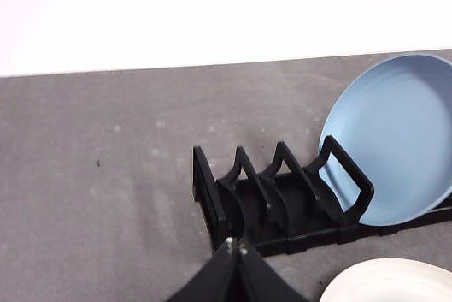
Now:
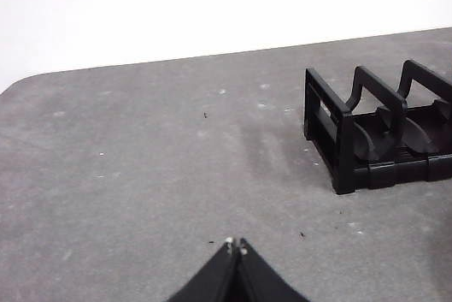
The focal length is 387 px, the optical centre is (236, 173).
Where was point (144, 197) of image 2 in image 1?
[35, 277]
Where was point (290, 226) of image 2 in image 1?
out of view
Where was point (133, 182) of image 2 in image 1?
[23, 258]
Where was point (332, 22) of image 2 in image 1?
[228, 46]
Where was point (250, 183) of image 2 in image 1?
[140, 257]
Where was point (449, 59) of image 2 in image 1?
[324, 102]
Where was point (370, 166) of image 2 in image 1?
hidden
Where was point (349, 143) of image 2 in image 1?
[224, 235]
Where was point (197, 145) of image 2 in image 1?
[90, 207]
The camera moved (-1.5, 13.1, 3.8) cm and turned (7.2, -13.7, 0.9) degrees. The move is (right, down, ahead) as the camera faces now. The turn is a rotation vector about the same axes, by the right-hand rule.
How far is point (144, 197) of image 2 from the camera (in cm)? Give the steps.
In image 1: (35, 277)
Lens distortion: small
With the camera's turn undone = (35, 277) rotated by (-7.2, 13.7, -0.9) degrees = (138, 322)
Disparity in y = 322 − 197 = 125 px
Pixels from centre = 322 − 173 = 149 px
Depth = (focal length × move down − pixels from centre × move ahead) ÷ disparity = (387 × 13.1 − 149 × 3.8) ÷ 125 = (5069.7 − 566.2) ÷ 125 = 4503.5 ÷ 125 = 36.0 cm
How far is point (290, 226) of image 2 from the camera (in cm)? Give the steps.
In image 1: out of view, so can't triangulate
Depth by eye ≈ 31.2 cm
